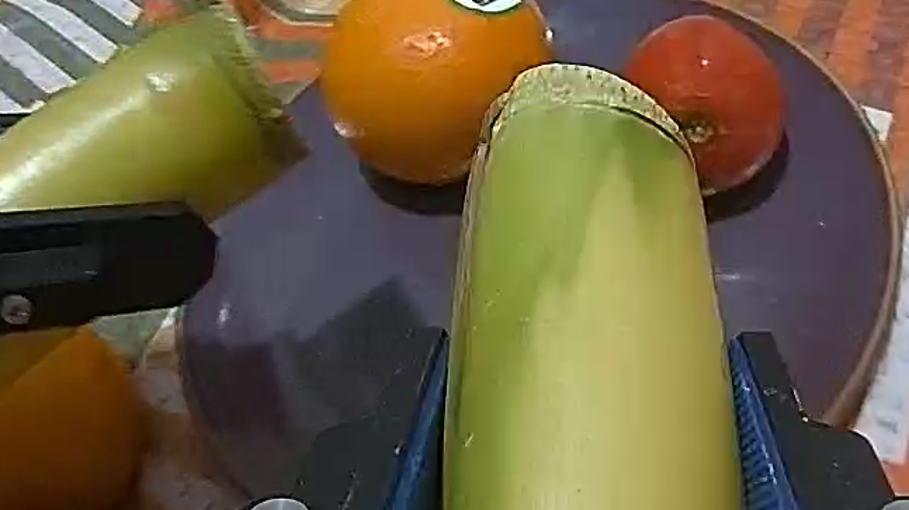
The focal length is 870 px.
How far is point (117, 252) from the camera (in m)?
0.120
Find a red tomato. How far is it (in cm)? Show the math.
Location: (697, 69)
Opposite edges: (667, 23), (763, 164)
Apparent span = √((763 − 667)² + (164 − 23)²) = 171 px
Real span ≈ 4.4 cm
Depth = focal length × real span / apparent span = 870 × 4.4 / 171 = 22.4 cm
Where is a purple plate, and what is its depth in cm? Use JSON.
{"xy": [339, 259], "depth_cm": 23.9}
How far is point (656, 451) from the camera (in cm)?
8.9
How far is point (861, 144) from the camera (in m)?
0.222
